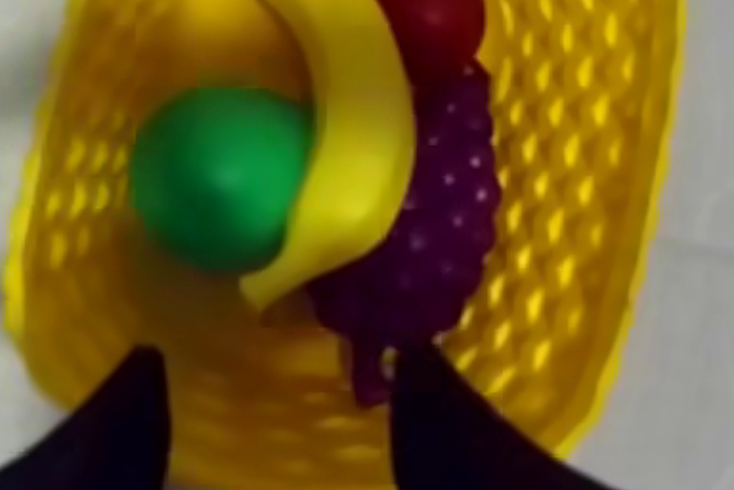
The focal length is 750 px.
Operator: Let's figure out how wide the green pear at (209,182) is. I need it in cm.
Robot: Maybe 5.6 cm.
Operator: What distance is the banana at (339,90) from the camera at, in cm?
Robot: It's 22.6 cm away.
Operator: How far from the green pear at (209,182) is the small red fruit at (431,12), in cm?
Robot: They're about 9.9 cm apart.
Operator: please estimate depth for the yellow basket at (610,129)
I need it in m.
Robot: The depth is 0.236 m.
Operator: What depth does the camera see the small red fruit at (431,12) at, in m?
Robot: I'd estimate 0.252 m.
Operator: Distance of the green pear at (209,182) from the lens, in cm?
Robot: 22.2 cm or so.
